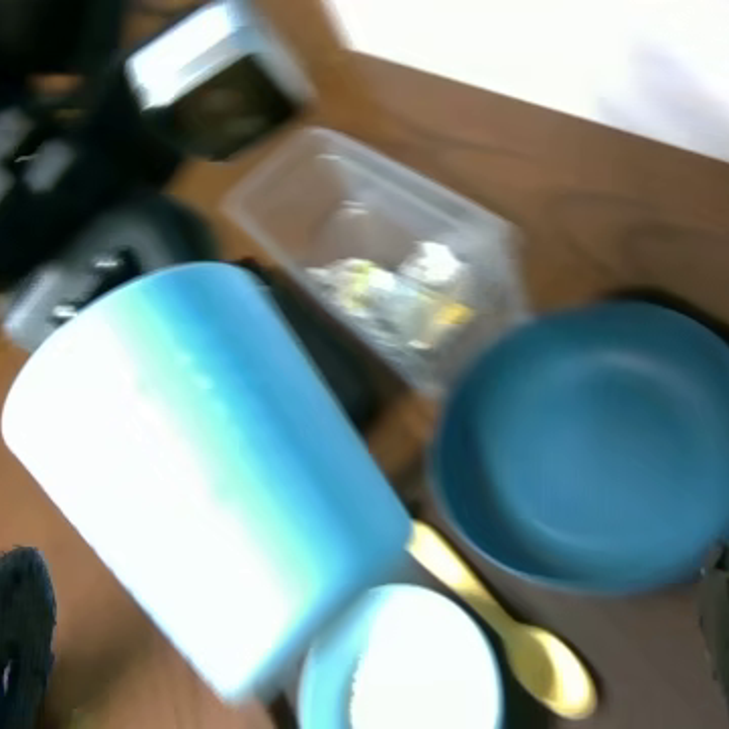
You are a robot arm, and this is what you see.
(1) If this photo were printed on thin paper and viewed from the front, which side would the blue cup be on, right or left? Answer in JSON.
Solution: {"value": "left"}
(2) To grab the blue cup, should the gripper move toward the left or right side of the image? Answer in JSON.
Solution: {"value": "left"}
(3) Would it be wrong to say the round blue plate at (x=604, y=448) is in the left half of the picture? Answer in JSON.
Solution: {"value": "yes"}
